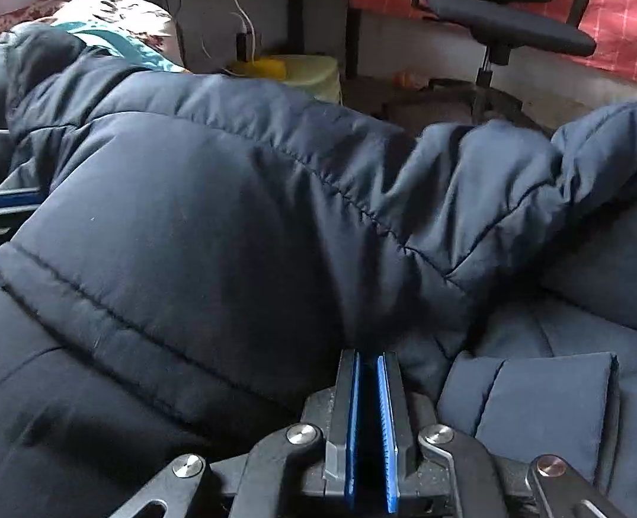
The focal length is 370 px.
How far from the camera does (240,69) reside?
682 millimetres

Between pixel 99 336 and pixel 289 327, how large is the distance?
0.058m

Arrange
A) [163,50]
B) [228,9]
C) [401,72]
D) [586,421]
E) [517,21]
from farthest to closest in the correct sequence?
1. [401,72]
2. [228,9]
3. [517,21]
4. [163,50]
5. [586,421]

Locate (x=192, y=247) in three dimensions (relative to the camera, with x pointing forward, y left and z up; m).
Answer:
(0.100, 0.037, 0.003)

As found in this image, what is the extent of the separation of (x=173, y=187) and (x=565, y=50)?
0.983 meters

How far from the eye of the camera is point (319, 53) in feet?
5.047

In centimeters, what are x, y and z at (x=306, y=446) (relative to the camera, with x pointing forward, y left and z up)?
(6.7, 0.3, -3.8)

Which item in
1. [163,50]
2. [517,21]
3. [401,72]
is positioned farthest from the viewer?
[401,72]

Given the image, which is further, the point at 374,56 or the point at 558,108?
the point at 374,56

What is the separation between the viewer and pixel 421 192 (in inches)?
4.30

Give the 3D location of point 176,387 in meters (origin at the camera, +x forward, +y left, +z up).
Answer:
(0.085, 0.037, -0.032)

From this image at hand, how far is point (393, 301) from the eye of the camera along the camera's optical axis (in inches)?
4.22

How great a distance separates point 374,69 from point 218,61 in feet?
2.308

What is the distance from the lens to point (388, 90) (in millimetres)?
1426

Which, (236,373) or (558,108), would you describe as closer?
(236,373)

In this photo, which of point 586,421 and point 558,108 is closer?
point 586,421

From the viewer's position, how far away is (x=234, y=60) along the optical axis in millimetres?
692

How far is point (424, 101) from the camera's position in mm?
1130

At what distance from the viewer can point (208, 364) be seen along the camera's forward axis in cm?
9.0

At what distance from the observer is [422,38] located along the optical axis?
4.155ft

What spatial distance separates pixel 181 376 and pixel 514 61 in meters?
1.575

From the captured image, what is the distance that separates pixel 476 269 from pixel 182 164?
10.0 cm

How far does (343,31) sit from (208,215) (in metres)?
1.652
